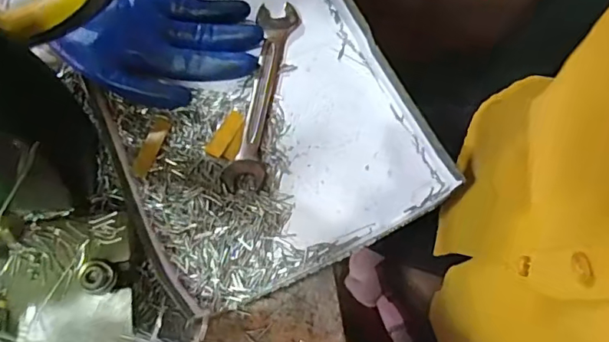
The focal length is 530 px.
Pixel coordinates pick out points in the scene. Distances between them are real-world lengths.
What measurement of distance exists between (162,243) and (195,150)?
8.0 centimetres

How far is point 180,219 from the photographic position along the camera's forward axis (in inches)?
16.23

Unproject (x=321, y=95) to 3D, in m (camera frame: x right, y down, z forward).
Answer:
(0.015, -0.066, 0.456)

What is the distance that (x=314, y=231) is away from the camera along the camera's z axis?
0.42 m

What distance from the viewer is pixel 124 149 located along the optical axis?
0.43m

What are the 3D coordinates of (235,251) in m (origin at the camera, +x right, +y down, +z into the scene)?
(-0.054, 0.063, 0.411)

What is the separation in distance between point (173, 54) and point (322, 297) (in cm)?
23.5

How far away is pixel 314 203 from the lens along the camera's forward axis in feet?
1.39

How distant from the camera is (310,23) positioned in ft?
1.58

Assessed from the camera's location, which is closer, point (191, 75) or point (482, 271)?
point (482, 271)

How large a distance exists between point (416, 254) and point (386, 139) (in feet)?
0.56

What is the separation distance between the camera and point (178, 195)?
0.42 meters

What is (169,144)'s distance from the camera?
1.434 ft

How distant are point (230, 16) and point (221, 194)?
16.2 cm

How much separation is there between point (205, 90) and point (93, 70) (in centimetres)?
9.1

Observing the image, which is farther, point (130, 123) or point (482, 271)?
point (130, 123)

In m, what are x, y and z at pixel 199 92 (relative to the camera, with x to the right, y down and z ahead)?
(-0.092, -0.068, 0.457)

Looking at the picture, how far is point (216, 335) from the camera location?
400 millimetres

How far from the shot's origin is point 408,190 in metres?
0.43

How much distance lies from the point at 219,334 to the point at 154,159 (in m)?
0.15

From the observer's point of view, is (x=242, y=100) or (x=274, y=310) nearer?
(x=274, y=310)
